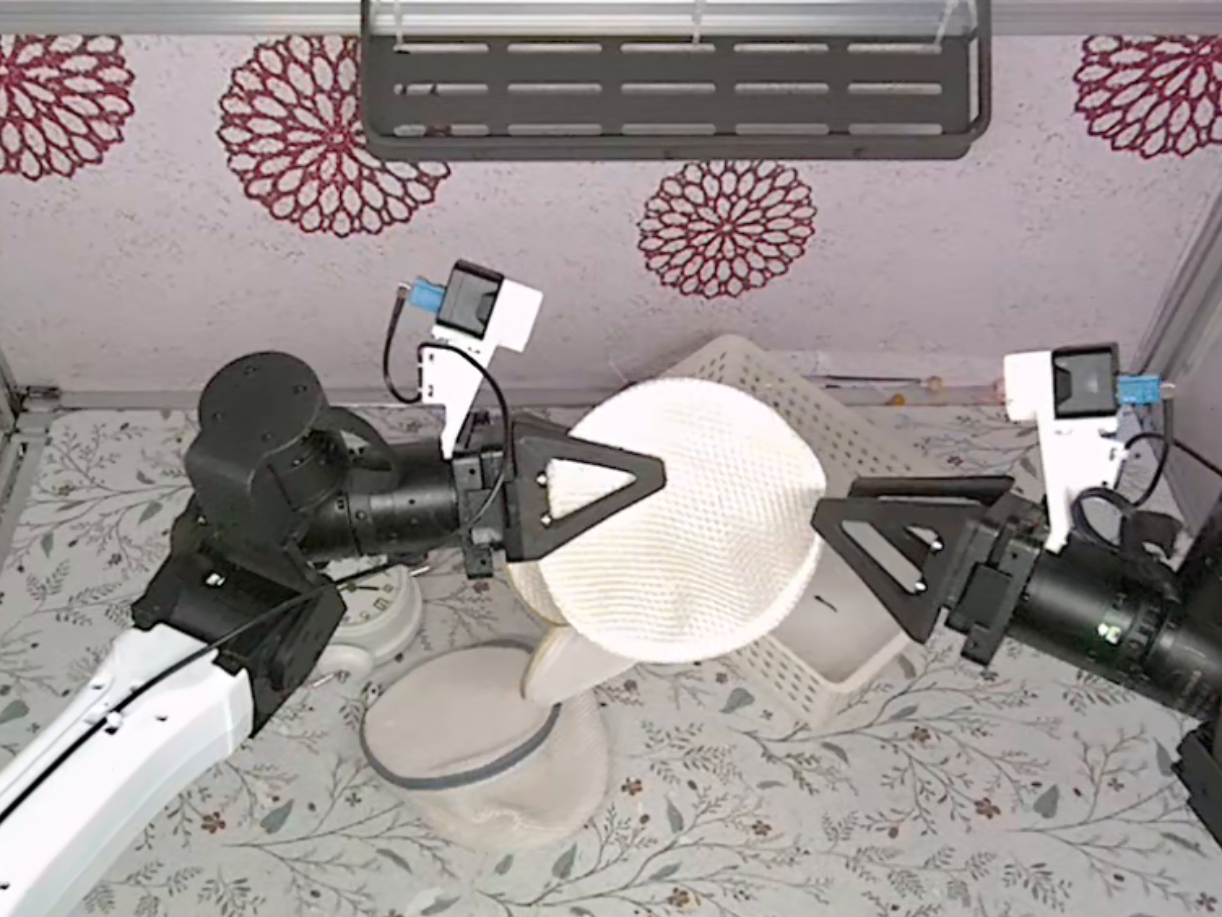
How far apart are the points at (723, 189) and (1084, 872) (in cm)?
65.7
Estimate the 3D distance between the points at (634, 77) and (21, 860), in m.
0.746
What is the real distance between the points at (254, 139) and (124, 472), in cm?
34.8
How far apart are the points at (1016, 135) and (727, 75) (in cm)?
30.4
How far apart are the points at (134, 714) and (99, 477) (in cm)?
71.8
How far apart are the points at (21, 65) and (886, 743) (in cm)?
90.5
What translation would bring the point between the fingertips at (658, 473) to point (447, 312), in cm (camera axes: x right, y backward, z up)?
-10.5, 3.6, 7.6
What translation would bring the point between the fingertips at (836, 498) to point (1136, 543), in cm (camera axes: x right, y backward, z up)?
10.9, 8.7, -2.1
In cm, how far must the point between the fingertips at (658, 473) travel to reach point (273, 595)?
20.1
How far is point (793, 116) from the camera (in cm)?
95.4
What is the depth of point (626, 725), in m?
0.995
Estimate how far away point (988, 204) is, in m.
1.128
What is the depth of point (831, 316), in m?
1.248
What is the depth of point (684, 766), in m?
0.976
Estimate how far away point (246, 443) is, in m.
0.531
